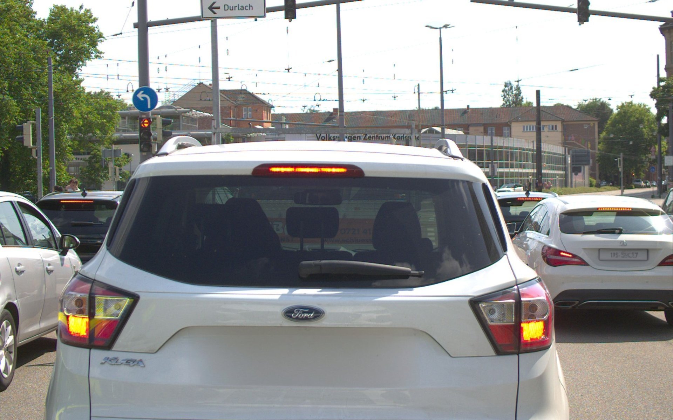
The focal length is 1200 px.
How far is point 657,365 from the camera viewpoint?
1045 cm

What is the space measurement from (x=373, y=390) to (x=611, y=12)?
85.3ft

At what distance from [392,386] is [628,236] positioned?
9.27 metres

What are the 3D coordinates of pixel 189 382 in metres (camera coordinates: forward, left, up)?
(3.63, 0.44, -0.53)

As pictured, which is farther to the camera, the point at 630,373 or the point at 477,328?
the point at 630,373

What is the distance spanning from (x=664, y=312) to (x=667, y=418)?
16.1 feet

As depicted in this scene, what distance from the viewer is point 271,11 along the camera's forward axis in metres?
27.8

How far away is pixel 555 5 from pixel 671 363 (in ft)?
61.7

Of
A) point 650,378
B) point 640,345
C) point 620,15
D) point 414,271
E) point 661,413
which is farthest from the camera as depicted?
point 620,15

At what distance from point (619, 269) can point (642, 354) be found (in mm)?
1345

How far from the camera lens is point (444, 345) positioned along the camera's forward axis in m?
3.58

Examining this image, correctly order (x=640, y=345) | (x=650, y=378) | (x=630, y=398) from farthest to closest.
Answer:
(x=640, y=345) → (x=650, y=378) → (x=630, y=398)

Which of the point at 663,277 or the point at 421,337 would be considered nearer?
the point at 421,337

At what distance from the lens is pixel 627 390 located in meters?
9.17

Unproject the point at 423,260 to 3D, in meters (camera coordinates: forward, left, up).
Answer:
(3.50, -0.26, -0.16)

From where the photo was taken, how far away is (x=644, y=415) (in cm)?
816

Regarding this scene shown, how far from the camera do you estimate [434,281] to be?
3.58m

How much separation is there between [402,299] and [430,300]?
0.31 ft

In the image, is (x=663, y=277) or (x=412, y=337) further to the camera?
(x=663, y=277)

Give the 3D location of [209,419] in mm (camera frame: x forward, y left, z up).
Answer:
(3599, 374, -638)

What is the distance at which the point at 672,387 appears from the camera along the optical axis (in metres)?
9.33

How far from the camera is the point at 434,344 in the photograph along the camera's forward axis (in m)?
3.57

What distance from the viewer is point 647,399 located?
885 centimetres
